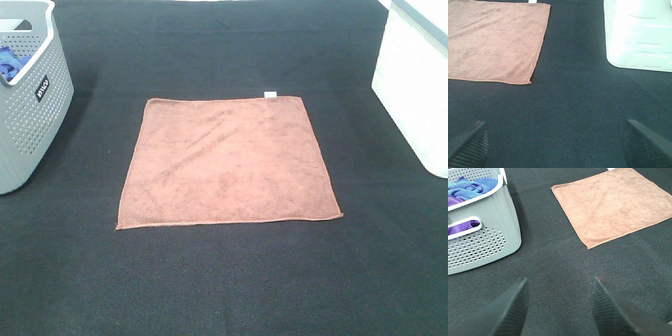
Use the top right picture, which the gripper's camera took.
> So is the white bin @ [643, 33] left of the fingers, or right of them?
Right
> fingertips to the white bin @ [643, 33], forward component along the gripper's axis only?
Approx. 0.28 m
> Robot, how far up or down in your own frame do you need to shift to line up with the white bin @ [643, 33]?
0.02 m up
